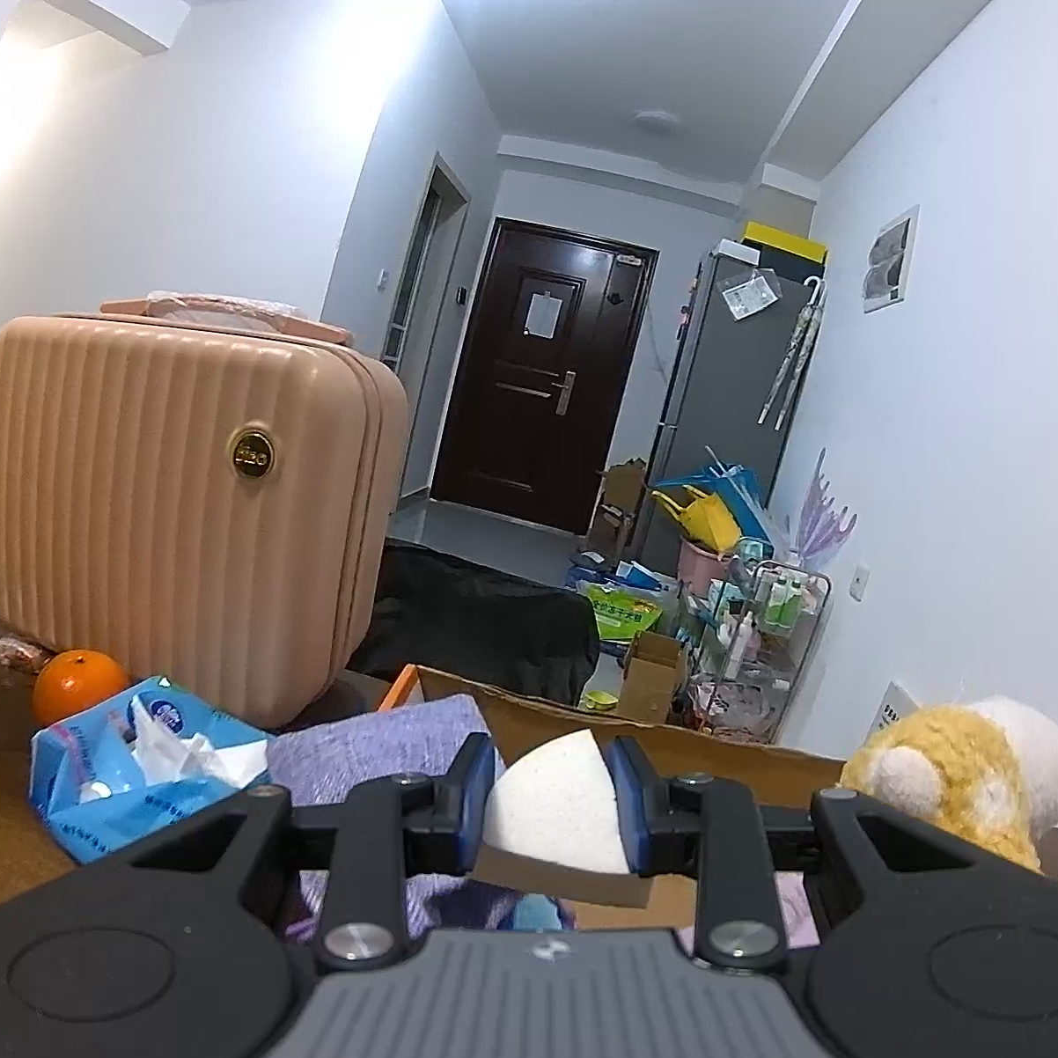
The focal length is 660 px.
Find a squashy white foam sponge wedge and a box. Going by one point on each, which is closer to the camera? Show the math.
Squashy white foam sponge wedge: at (549, 816), depth ≈ 13.5 cm
Box: at (652, 681), depth ≈ 206.6 cm
Compare the depths: 13.5 < 206.6
Closer to the camera: squashy white foam sponge wedge
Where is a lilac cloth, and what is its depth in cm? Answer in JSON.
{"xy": [319, 764], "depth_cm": 22.4}
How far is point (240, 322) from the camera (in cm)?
36.0
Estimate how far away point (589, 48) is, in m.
2.389
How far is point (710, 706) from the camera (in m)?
2.038
